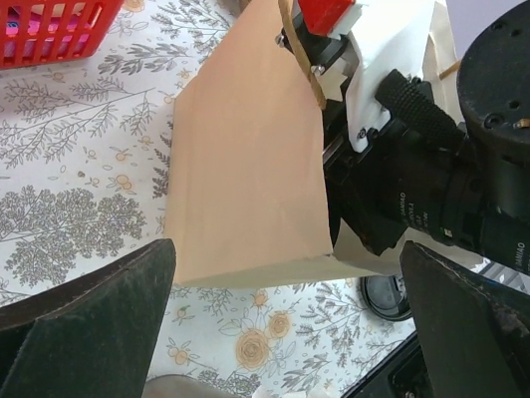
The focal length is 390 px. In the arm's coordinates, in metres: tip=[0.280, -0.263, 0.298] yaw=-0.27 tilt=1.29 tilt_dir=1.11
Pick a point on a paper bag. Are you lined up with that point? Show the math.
Paper bag: at (247, 221)
Where the gripper would land if lowered vertically: (123, 306)
Gap right in the picture ~ 0.027 m
Gap up in the picture ~ 0.039 m
Picture right, in the arm's axes = (cos(yaw), sin(yaw)) = (cos(-0.27), sin(-0.27)) = (0.964, -0.267)
Picture up, in the arm's axes = (-sin(yaw), cos(yaw)) = (0.267, 0.964)
Move = gap right * picture right + gap up * picture up = 0.027 * (0.964, -0.267) + 0.039 * (0.267, 0.964) = (0.036, 0.030) m
Target = tip + move = (0.280, -0.263) + (0.036, 0.030) = (0.316, -0.233) m
Length of the move = sqrt(0.036**2 + 0.030**2) = 0.047 m
Lined up (within 0.02 m)? 0.047 >= 0.02, so no
